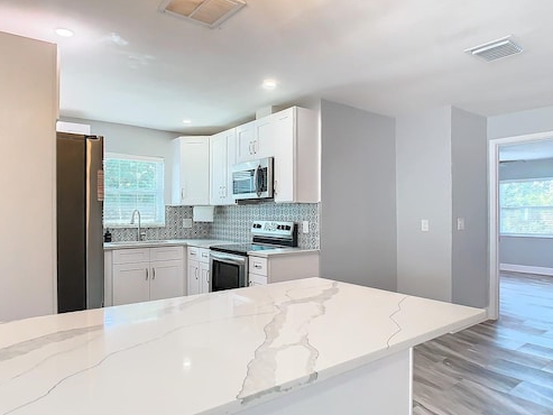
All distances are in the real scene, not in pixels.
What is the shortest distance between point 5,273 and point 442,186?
3.83m

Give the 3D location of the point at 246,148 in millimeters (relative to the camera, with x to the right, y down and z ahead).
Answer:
(-332, -646, 4236)

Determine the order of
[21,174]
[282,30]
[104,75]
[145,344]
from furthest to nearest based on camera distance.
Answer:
[104,75] > [282,30] > [21,174] > [145,344]

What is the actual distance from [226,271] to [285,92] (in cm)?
183

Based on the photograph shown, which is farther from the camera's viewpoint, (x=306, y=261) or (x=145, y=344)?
(x=306, y=261)

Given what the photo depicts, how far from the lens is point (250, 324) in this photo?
47.2 inches

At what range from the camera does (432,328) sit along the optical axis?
118 cm

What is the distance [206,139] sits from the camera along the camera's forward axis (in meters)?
4.98

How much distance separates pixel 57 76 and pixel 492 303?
4771 millimetres

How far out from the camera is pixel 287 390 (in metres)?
0.79

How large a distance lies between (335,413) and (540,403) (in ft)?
6.94

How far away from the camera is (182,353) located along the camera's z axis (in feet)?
3.11

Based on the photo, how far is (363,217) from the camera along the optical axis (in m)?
4.13

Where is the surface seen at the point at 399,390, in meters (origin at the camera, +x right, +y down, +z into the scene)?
(0.44, 0.66, 1.35)

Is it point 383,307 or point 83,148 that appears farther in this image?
point 83,148

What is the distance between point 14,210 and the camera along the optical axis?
181cm

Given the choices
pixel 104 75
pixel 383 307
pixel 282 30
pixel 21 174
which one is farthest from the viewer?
pixel 104 75

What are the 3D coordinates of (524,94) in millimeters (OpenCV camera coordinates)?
(2342, -1062, 3610)

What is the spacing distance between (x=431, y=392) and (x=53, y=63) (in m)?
3.01

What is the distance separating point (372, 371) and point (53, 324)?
1.03 meters

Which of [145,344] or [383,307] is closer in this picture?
[145,344]

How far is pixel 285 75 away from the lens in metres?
3.10

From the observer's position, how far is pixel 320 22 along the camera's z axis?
7.37 ft
